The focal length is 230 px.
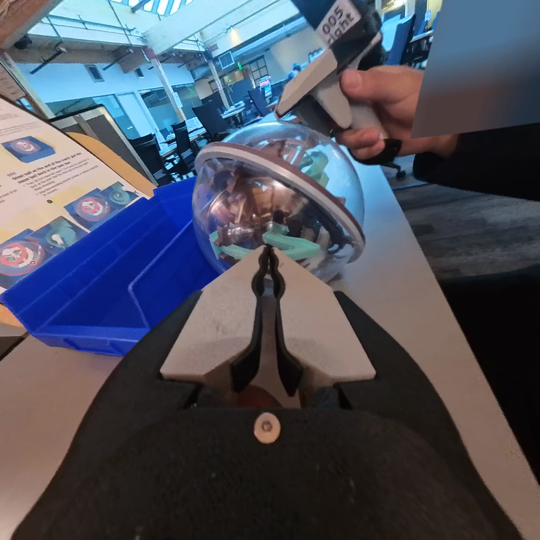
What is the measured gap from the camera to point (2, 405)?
10.46 inches

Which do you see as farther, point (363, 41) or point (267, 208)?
point (363, 41)

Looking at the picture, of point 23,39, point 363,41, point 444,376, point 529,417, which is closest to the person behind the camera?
point 444,376

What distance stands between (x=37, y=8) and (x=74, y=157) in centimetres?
566.3

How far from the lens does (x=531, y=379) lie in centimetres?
24.8

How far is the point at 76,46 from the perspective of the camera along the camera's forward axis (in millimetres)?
4873

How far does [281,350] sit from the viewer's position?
0.072 meters

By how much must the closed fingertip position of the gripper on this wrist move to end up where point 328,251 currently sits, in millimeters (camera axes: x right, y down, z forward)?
(40, 2, 2)

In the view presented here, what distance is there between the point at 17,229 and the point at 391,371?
0.461 m

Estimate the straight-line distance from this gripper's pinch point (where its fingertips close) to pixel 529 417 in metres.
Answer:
0.320

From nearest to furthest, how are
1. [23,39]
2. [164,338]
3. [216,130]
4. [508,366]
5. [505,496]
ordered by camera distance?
1. [164,338]
2. [505,496]
3. [508,366]
4. [216,130]
5. [23,39]

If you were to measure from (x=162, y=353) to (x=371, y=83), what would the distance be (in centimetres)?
26.7

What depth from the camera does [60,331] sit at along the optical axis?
24.8 centimetres

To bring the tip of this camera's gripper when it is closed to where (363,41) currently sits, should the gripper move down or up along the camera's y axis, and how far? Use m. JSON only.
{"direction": "up", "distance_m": 0.175}

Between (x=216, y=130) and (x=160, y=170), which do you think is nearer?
(x=216, y=130)

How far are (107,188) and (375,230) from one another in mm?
468

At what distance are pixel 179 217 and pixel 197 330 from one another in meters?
0.432

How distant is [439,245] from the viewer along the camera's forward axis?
49.12 inches

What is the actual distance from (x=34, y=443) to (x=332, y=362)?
0.309 m

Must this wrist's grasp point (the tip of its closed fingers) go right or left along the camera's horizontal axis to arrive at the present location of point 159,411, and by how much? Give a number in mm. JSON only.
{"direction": "left", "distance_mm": 27}

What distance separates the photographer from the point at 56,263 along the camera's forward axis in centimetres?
29.1

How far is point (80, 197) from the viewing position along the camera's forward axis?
38.4 cm

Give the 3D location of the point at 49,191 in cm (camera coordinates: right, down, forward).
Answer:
(-34.7, -12.3, 35.6)

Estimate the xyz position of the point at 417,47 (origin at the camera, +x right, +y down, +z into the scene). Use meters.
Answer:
(2.846, -4.297, 4.379)

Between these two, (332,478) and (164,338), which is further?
(164,338)

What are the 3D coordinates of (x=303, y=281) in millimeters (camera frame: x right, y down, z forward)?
(15, 5, 101)

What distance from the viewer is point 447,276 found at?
108.4 centimetres
